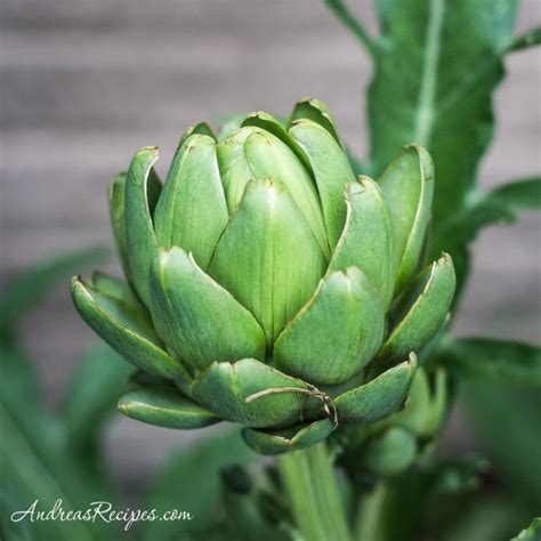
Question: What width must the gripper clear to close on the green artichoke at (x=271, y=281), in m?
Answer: 0.098m

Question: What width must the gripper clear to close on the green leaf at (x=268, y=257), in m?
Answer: 0.028m

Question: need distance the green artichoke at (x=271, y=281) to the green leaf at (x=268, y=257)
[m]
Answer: 0.007m

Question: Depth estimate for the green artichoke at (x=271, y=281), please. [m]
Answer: 0.384m

